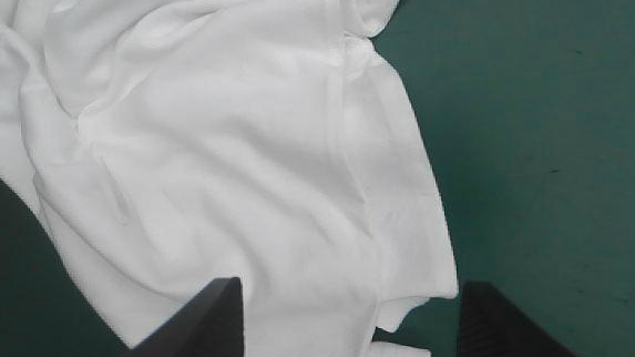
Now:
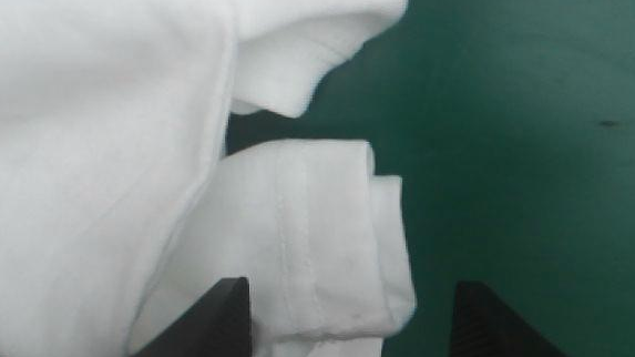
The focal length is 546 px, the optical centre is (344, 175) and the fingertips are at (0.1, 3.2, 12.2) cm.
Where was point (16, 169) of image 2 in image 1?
[255, 344]
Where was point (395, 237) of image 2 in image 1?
out of view
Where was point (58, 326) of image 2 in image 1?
out of view
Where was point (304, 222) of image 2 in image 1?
out of view
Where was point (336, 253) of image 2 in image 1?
out of view
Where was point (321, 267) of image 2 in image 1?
out of view
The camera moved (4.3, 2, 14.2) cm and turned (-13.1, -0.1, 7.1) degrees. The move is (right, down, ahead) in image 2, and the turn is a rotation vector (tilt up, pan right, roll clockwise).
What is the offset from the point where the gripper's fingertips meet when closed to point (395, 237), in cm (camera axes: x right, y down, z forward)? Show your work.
Same point in image 1: out of view, so can't triangulate
Estimated depth ≈ 13.8 cm
Right of the camera = (x − centre x) × depth / focal length = (395 − 344) × 13.8 / 546 = 1.3 cm
Down from the camera = (y − centre y) × depth / focal length = (237 − 175) × 13.8 / 546 = 1.6 cm
Offset = (right, down, depth) − fingertips = (1.3, 1.6, 13.8) − (0.1, 3.2, 12.2) = (1.2, -1.6, 1.6) cm
If I closed now, would that point be between the fingertips? no
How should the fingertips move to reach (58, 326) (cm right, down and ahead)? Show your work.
Same point in image 1: out of view, so can't triangulate
Estimated depth ≈ 11.9 cm
Right of the camera = (x − centre x) × depth / focal length = (58 − 344) × 11.9 / 546 = -6.2 cm
Down from the camera = (y − centre y) × depth / focal length = (326 − 175) × 11.9 / 546 = 3.3 cm
Offset = (right, down, depth) − fingertips = (-6.2, 3.3, 11.9) − (0.1, 3.2, 12.2) = (-6.3, 0.1, -0.3) cm
If I closed now, would that point be between the fingertips? no
